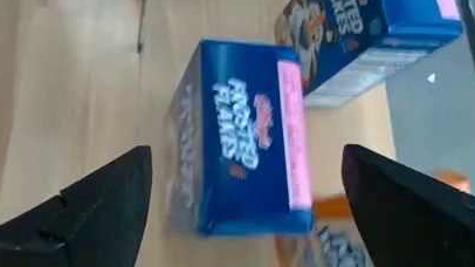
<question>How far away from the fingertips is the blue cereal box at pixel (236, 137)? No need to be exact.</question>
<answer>~23 millimeters</answer>
